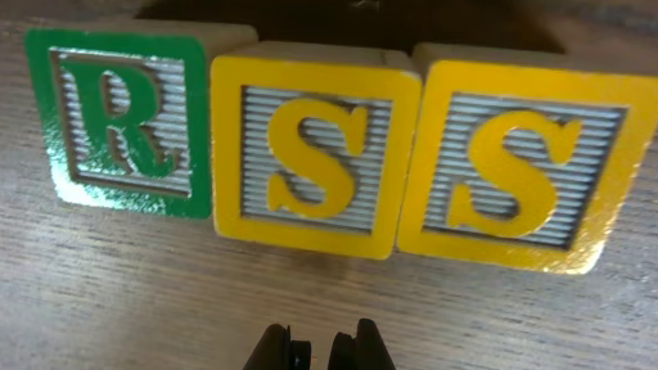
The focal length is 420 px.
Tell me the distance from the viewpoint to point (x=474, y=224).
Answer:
66 millimetres
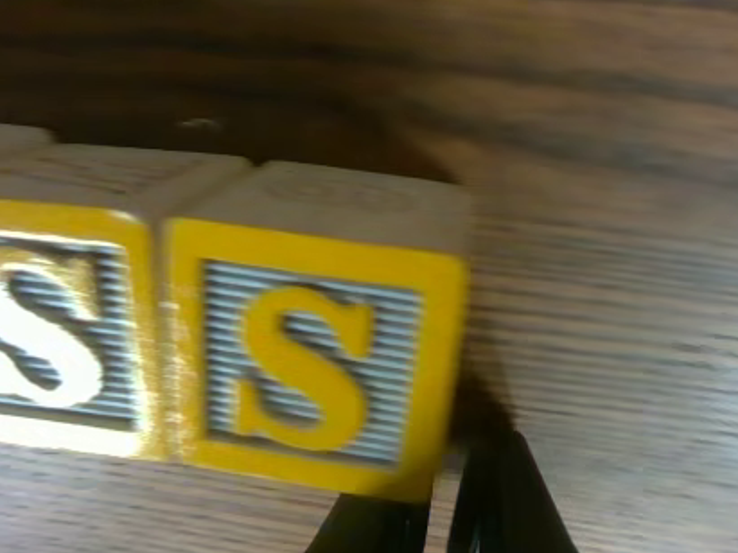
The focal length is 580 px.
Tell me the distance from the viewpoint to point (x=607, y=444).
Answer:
94 millimetres
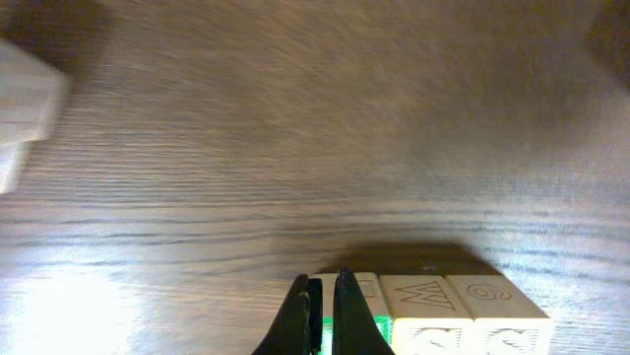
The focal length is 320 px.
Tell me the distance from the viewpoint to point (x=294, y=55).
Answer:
126 millimetres
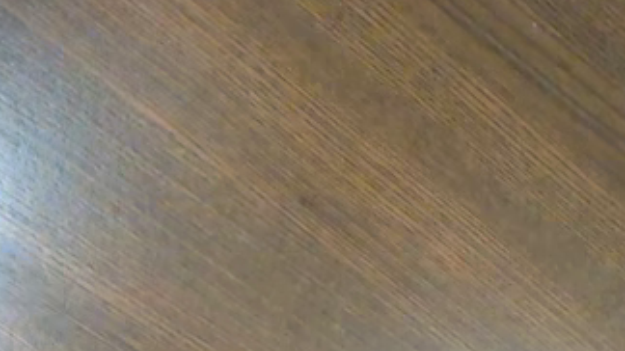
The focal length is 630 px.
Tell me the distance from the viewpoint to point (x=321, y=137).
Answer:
264 millimetres
